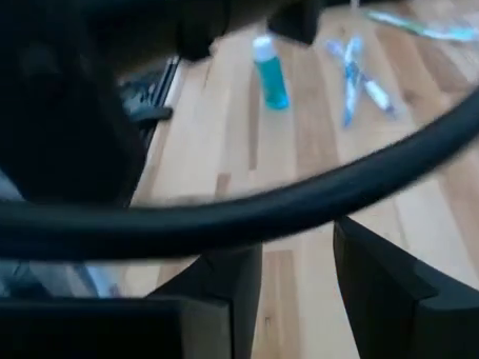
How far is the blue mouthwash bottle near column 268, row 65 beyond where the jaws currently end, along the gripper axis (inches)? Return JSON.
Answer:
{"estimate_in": 12.6}
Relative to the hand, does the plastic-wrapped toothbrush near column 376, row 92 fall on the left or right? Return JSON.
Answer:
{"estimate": "right"}
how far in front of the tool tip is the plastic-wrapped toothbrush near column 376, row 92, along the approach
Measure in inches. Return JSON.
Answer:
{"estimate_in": 12.9}
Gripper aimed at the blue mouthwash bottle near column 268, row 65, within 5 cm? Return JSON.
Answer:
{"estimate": true}
